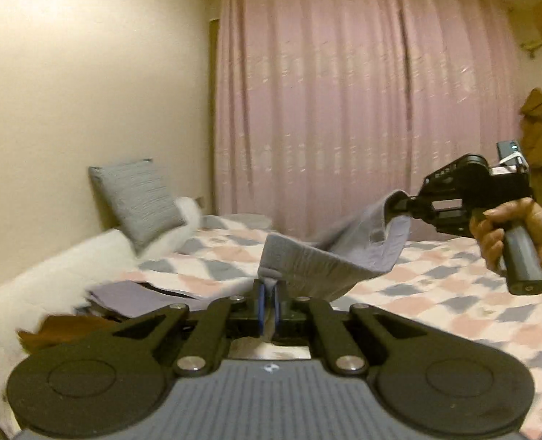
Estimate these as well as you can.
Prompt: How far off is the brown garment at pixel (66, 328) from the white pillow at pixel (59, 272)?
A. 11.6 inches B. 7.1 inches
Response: A. 11.6 inches

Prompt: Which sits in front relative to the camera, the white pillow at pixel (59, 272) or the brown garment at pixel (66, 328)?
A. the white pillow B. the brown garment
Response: B. the brown garment

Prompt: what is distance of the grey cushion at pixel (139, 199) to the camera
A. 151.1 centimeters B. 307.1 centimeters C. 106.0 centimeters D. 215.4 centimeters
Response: C. 106.0 centimeters

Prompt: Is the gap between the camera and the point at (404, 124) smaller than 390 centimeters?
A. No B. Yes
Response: B. Yes

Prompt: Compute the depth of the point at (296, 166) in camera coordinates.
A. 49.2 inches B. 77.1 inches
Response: B. 77.1 inches

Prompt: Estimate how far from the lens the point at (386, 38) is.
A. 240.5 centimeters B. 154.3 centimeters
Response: B. 154.3 centimeters

